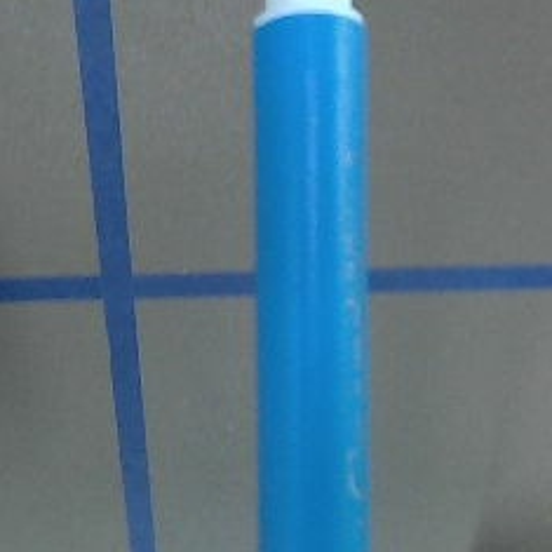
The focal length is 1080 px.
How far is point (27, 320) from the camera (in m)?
0.360
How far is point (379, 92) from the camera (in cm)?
31.3
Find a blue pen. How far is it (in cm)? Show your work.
Pixel: (311, 31)
Edges: (260, 419), (368, 418)
Apparent size = √((368 − 260)² + (419 − 418)²) = 108 px
Actual size ≈ 1.3 cm
Distance = focal length × actual size ÷ apparent size = 1080 × 1.3 ÷ 108 = 13.0 cm
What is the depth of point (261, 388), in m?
0.133
